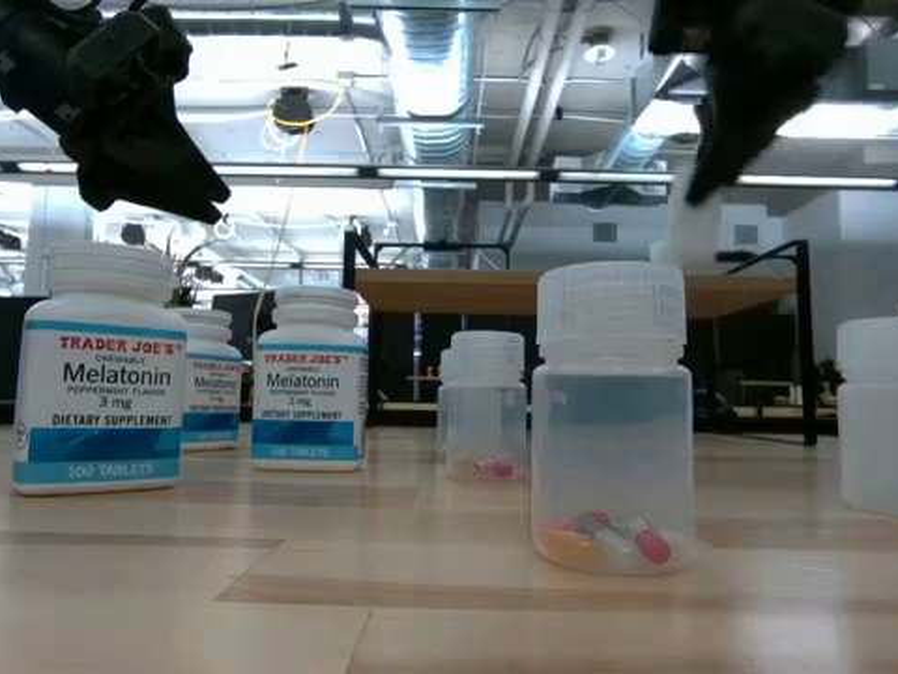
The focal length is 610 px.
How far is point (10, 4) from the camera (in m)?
0.366
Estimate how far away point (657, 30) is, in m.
0.401
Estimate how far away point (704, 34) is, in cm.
39.5
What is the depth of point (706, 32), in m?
0.392
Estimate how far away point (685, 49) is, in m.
0.423
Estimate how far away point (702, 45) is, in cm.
41.3
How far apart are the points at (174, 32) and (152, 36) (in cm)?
9.0
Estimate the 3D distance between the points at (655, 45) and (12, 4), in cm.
41.2
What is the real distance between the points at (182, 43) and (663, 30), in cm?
32.2
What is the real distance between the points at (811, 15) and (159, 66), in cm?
40.4
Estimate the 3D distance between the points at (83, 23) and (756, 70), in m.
0.412
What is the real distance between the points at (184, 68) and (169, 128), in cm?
8.7
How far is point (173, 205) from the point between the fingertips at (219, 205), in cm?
3.5
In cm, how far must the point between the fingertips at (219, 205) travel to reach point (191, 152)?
4.3
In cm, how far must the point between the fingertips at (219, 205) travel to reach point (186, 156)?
4.4
